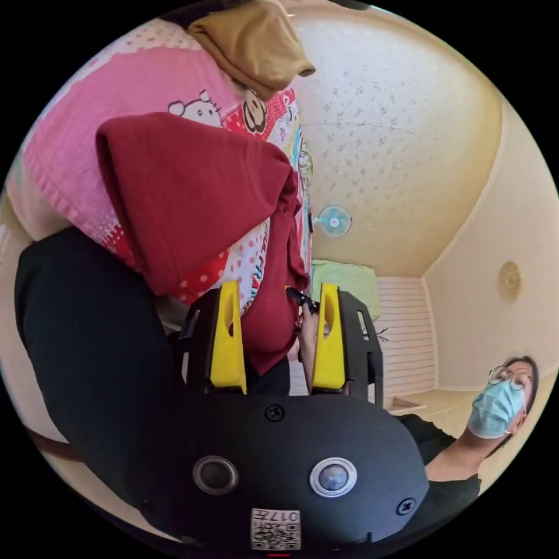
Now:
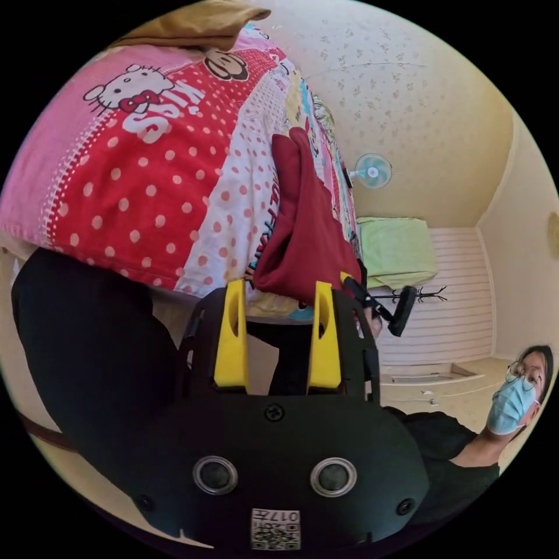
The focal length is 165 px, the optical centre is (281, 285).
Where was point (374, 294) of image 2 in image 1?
hidden
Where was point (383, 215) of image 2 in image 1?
[336, 260]
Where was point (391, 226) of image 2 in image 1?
[341, 271]
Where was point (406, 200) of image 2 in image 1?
[359, 249]
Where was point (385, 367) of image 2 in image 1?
hidden
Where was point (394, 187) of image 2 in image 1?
[350, 237]
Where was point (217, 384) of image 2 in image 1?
on the gripper
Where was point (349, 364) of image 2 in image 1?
on the gripper
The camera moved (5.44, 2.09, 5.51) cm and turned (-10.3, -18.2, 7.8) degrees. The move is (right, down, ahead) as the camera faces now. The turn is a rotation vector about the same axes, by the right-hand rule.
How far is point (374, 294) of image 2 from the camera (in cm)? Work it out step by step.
In image 1: hidden, so can't triangulate
Depth ≈ 229.6 cm
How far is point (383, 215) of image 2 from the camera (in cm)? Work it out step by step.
In image 1: (336, 260)
Lens distortion: too large to triangulate
Depth ≈ 209.6 cm
